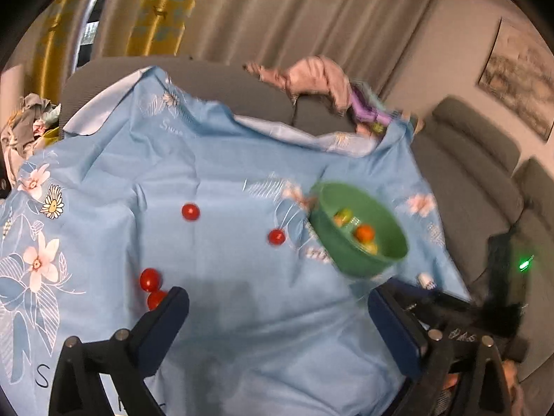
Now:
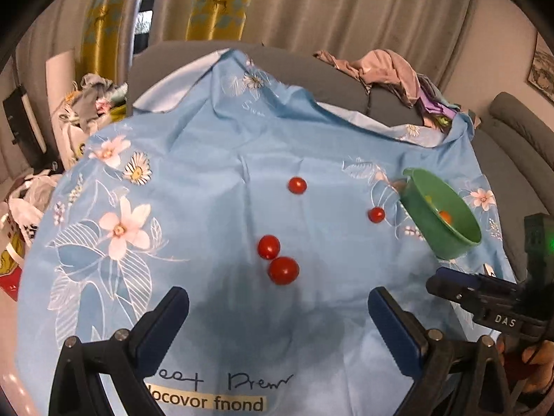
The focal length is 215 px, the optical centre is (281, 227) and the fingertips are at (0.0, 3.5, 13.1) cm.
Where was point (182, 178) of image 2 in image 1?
[84, 211]
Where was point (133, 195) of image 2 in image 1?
[47, 229]
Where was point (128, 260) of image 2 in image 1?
[42, 292]
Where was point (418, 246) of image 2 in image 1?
[320, 269]
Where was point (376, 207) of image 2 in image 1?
[276, 229]
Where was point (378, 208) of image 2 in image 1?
[278, 230]
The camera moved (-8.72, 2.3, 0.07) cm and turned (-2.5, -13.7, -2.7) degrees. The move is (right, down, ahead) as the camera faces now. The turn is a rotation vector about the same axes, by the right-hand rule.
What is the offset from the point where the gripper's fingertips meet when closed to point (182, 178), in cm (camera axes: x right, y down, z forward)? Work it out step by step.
Same point in image 1: (84, 211)
Lens distortion: too large to triangulate
Depth ~ 27.7 cm
Right of the camera ~ -14.1 cm
Down from the camera ~ -7.0 cm
Offset = (right, down, depth) - fingertips = (-14.1, -7.0, 27.7) - (0.0, 3.5, 13.1) = (-14.1, -10.5, 14.6) cm
Between the fingers? no
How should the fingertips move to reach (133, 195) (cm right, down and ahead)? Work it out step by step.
Same point in image 1: (47, 229)
Lens distortion: too large to triangulate
Depth ~ 24.0 cm
Right of the camera ~ -20.1 cm
Down from the camera ~ -4.4 cm
Offset = (right, down, depth) - fingertips = (-20.1, -4.4, 24.0) - (0.0, 3.5, 13.1) = (-20.1, -7.9, 10.9) cm
Between the fingers? no
